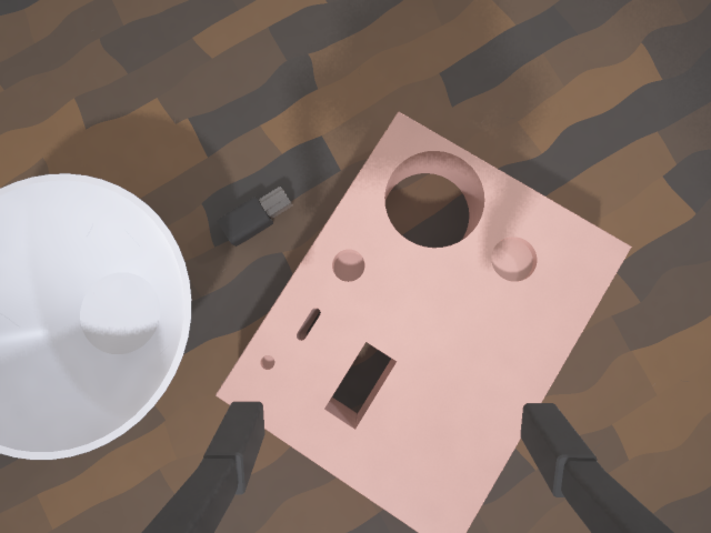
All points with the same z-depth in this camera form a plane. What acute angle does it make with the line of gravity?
approximately 83°
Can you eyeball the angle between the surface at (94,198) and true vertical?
approximately 29°
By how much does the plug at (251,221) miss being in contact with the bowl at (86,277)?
approximately 0.034 m
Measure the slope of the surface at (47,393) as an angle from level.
approximately 55°
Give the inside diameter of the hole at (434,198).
approximately 0.050 m
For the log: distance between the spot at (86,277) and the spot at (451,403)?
approximately 0.211 m
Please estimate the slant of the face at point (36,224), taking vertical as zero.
approximately 33°
